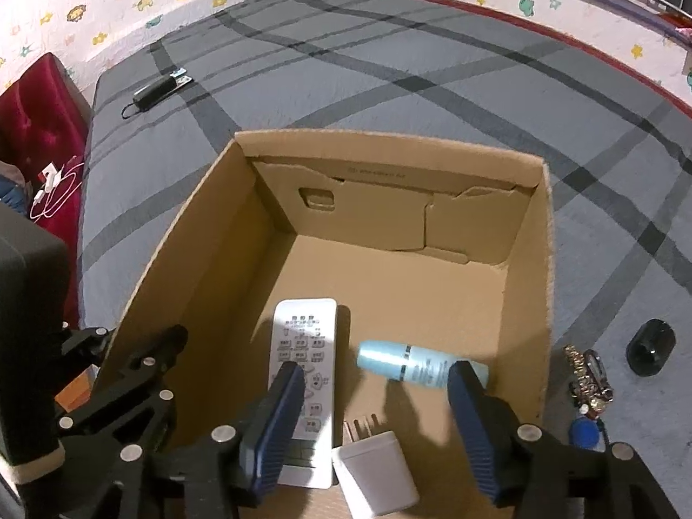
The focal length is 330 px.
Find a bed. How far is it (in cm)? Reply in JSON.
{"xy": [438, 86], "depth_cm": 47.2}
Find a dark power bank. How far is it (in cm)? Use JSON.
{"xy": [155, 90], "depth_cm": 55.7}
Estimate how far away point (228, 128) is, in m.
0.446
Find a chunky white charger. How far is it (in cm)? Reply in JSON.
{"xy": [376, 476], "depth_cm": 17.3}
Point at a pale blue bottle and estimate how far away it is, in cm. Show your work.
Position in the image: (411, 365)
Opposite edges: (419, 385), (426, 348)
Apparent span = √((426 − 419)² + (385 − 348)²) = 38 px
True span ≈ 2.5 cm
Depth = focal length × true span / apparent span = 330 × 2.5 / 38 = 21.7 cm
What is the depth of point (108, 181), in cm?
40.8
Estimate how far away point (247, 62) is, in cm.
62.7
